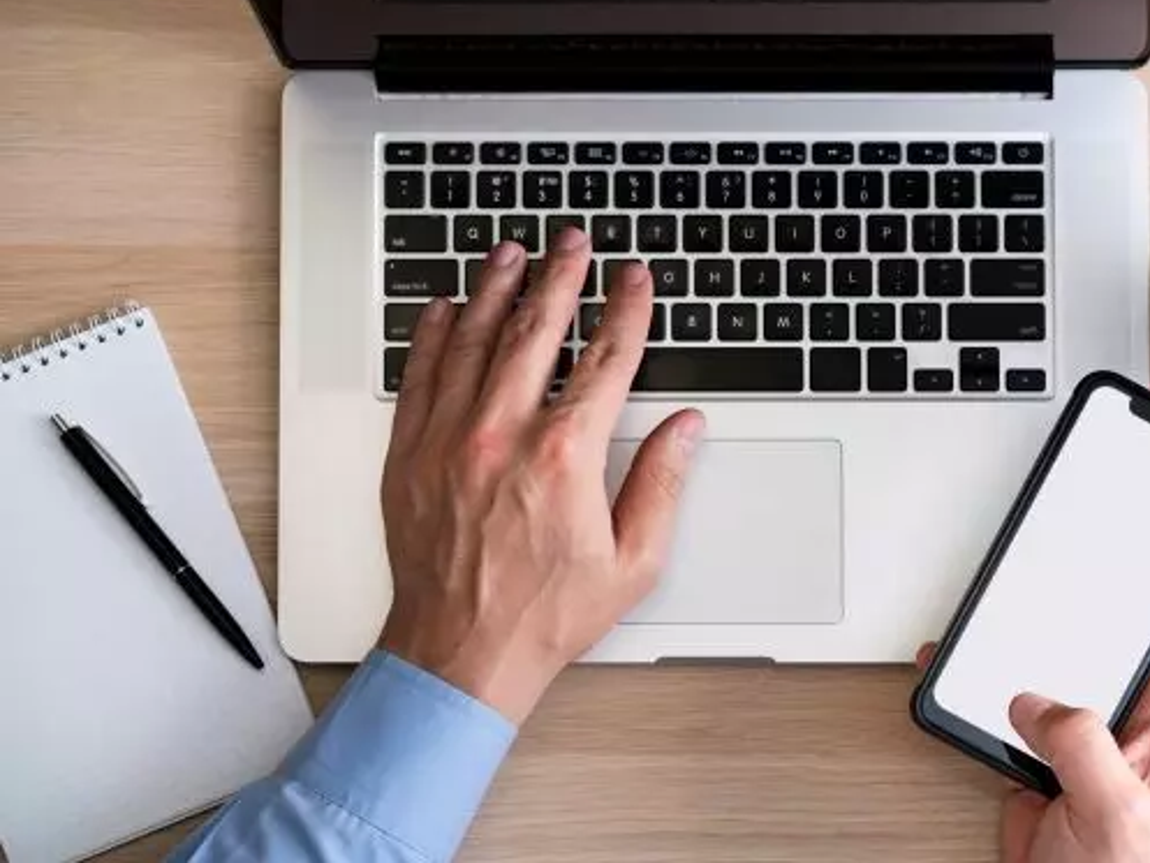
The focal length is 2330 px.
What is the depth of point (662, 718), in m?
0.951
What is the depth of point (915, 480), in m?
0.941
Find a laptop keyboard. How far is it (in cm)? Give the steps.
Position in the image: (753, 255)
Opposite edges: (382, 218), (1049, 283)
Span in the image = √((1049 − 382)² + (283 − 218)²) = 670 px
Real span ≈ 27.1 cm
Depth = focal length × real span ÷ span in the image = 2330 × 27.1 ÷ 670 = 94.2 cm
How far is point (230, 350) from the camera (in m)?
0.964
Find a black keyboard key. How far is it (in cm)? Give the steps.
Position in the image: (723, 371)
Opposite edges: (637, 371), (804, 369)
Span in the image = √((804 − 637)² + (371 − 369)²) = 167 px
Real span ≈ 6.7 cm
Depth = focal length × real span ÷ span in the image = 2330 × 6.7 ÷ 167 = 93.5 cm
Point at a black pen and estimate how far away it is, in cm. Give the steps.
Position in the image: (151, 533)
Opposite edges: (59, 417), (262, 669)
Span in the image = √((262 − 59)² + (669 − 417)²) = 324 px
Real span ≈ 13.1 cm
Depth = focal length × real span ÷ span in the image = 2330 × 13.1 ÷ 324 = 94.2 cm
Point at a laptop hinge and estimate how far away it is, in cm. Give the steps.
Position in the image: (713, 63)
Opposite edges: (376, 63), (1051, 68)
Span in the image = √((1051 − 376)² + (68 − 63)²) = 675 px
Real span ≈ 27.3 cm
Depth = focal length × real span ÷ span in the image = 2330 × 27.3 ÷ 675 = 94.2 cm
